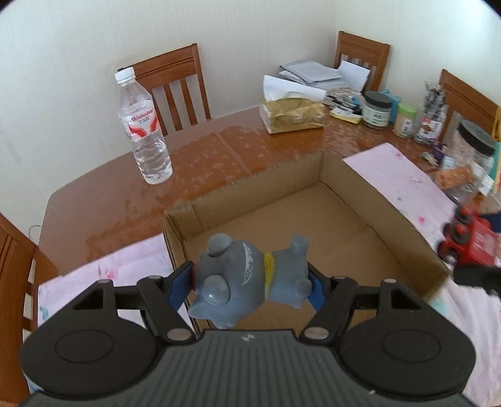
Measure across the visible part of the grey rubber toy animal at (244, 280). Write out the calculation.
Physical span: about 6.4 cm
Endpoints: (192, 280), (311, 282)
Span in the image = sqrt((311 - 192)^2 + (282 - 280)^2) = 119 px
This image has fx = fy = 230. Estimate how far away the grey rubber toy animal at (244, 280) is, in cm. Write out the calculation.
Depth = focal length * physical span / span in the image = 230 * 6.4 / 119 = 12.4 cm
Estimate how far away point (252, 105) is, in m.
1.278
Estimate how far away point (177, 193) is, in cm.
39.9
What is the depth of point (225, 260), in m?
0.120
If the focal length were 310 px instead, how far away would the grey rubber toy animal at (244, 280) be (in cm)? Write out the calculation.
Depth = focal length * physical span / span in the image = 310 * 6.4 / 119 = 16.7 cm
